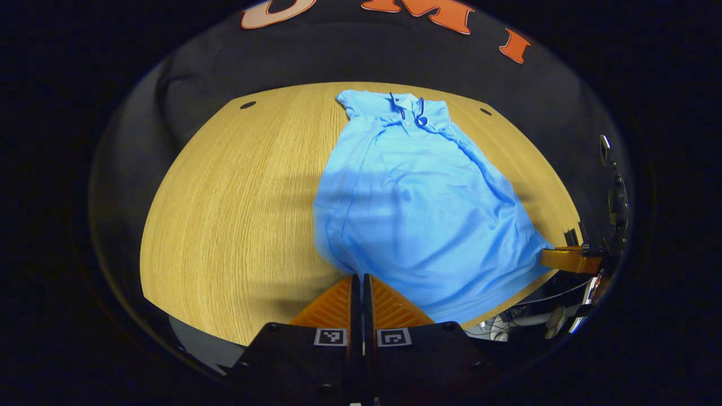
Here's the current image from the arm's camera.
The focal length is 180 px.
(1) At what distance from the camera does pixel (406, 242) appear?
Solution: 18.8 cm.
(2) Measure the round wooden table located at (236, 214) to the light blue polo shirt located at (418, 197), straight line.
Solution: 24.1 cm.
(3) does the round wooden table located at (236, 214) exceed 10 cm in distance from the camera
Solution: Yes.
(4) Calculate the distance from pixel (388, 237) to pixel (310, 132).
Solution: 25.3 cm.
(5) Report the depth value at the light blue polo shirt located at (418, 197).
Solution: 22.2 cm.
